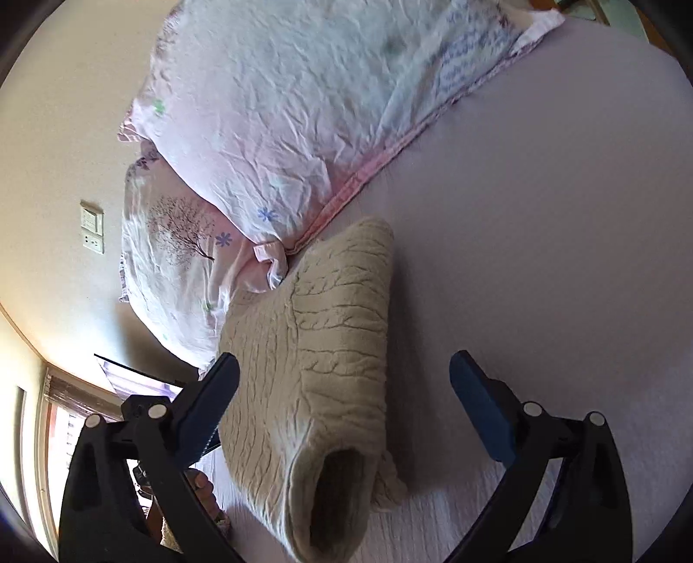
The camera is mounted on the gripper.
1. checking depth order, the surface at (442,114) or the surface at (158,345) nearer the camera?
The surface at (442,114).
2. checking depth order, the surface at (469,365) or the surface at (443,70) nearer the camera?
The surface at (469,365).
3. checking depth order, the surface at (199,428) or the surface at (272,216) nearer the camera?
The surface at (199,428).
4. Let me know the depth of the surface at (372,199).
260 millimeters.
